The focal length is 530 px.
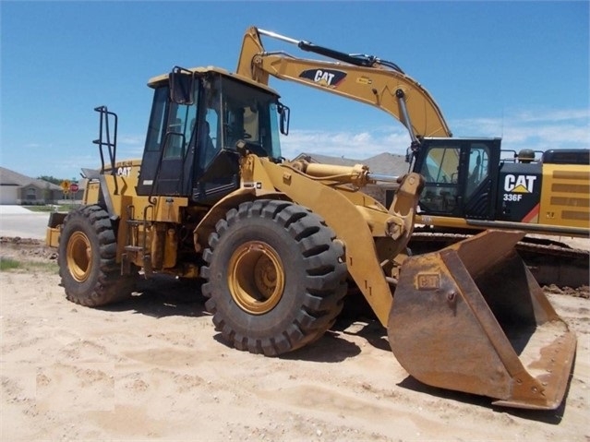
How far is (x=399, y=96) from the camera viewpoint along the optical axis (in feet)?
29.1

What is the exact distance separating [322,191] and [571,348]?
2.45 metres

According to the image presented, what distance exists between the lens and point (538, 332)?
15.7ft

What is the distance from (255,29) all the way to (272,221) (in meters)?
4.94

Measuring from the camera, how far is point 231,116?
20.2 feet

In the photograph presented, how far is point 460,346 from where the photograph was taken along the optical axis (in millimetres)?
3555

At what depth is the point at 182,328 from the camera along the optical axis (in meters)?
5.62

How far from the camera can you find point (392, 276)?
5539mm

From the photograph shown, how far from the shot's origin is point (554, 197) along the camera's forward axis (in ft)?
27.9

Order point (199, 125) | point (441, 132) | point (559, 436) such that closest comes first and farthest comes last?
point (559, 436) → point (199, 125) → point (441, 132)

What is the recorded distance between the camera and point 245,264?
195 inches

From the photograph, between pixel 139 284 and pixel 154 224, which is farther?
pixel 139 284

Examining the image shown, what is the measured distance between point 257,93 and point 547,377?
14.8 feet

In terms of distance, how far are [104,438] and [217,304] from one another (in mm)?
1873

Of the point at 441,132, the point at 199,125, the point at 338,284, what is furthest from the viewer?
the point at 441,132

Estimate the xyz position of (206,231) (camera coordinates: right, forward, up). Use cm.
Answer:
(-94, 570, -11)

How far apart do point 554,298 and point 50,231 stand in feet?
25.2

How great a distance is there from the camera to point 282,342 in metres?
4.45

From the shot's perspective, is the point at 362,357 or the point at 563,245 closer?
the point at 362,357

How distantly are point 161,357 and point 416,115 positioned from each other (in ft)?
20.7

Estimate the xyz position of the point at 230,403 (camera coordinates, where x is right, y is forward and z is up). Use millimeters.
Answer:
(-436, 3609, -1233)

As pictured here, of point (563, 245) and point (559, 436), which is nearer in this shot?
point (559, 436)

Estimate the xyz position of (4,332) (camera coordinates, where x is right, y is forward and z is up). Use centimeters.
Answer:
(-287, 529, -110)
